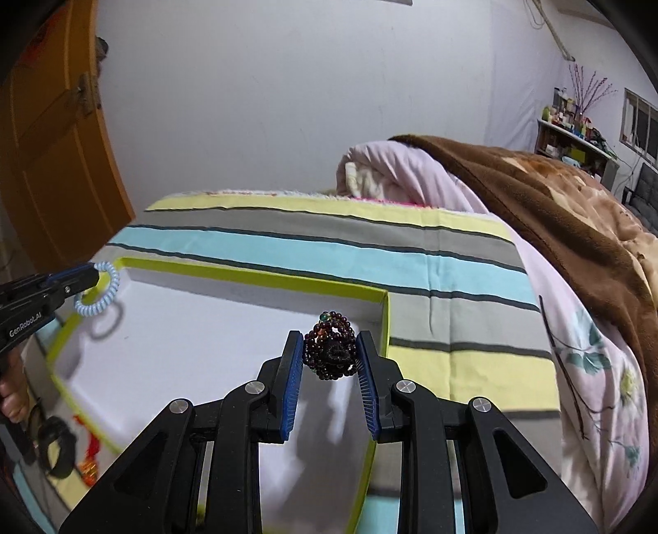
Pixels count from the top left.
* **true distance the point at (322, 427) to the point at (198, 295) (cm):** 15.4
* **3D dist the point at (256, 330) to the point at (425, 222) (cm):** 21.4
* **the point at (353, 143) depth beyond the point at (526, 339) (cm):** 101.2
* **measured depth of the point at (425, 222) (cm):** 27.1
* **the point at (322, 427) vs the point at (198, 295) closest:** point at (322, 427)
